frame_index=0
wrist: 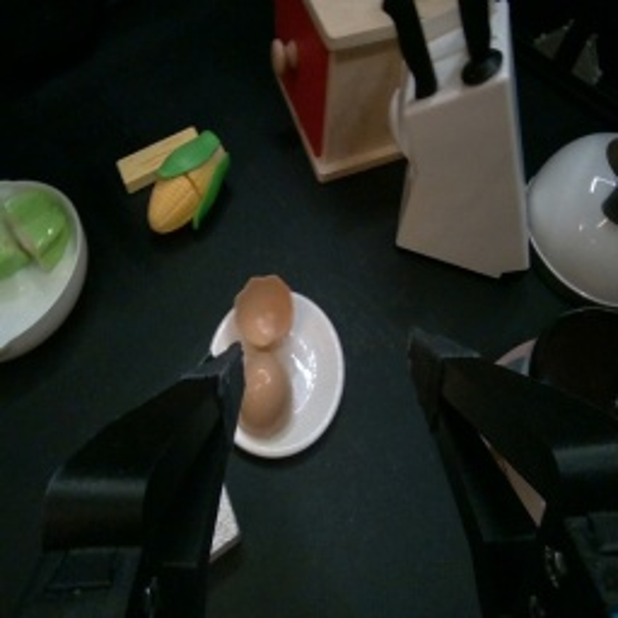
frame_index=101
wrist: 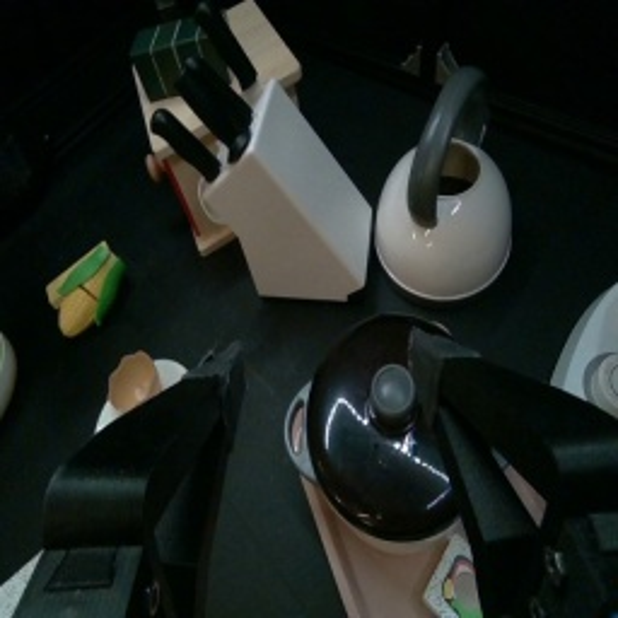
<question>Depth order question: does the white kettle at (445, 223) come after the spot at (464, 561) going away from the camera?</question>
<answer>Yes.</answer>
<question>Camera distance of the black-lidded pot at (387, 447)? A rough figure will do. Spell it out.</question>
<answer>Twenty-two centimetres.</answer>
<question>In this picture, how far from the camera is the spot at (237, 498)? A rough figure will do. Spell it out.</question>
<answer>Twenty-nine centimetres.</answer>
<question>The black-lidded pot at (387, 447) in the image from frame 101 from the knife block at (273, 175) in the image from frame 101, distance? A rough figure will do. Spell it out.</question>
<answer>Seventeen centimetres.</answer>
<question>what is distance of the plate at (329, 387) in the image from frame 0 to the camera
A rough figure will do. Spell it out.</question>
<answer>Twenty-seven centimetres.</answer>
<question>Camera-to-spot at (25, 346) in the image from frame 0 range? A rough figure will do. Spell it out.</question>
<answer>Twenty-seven centimetres.</answer>
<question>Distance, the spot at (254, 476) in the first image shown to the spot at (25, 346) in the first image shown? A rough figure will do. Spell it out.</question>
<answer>Eighteen centimetres.</answer>
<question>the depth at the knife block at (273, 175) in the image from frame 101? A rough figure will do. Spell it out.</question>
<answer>Twenty-eight centimetres.</answer>
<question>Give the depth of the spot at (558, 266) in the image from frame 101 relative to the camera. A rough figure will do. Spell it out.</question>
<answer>Thirty-two centimetres.</answer>
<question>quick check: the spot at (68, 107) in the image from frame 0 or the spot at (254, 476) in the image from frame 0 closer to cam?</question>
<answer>The spot at (254, 476) in the image from frame 0.</answer>
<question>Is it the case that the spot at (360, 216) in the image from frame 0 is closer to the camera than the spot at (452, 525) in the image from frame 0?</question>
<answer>No.</answer>
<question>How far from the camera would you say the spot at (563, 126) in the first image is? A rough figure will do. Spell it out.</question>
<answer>Forty-one centimetres.</answer>
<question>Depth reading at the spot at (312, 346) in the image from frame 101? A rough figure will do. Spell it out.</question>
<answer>Thirty-four centimetres.</answer>
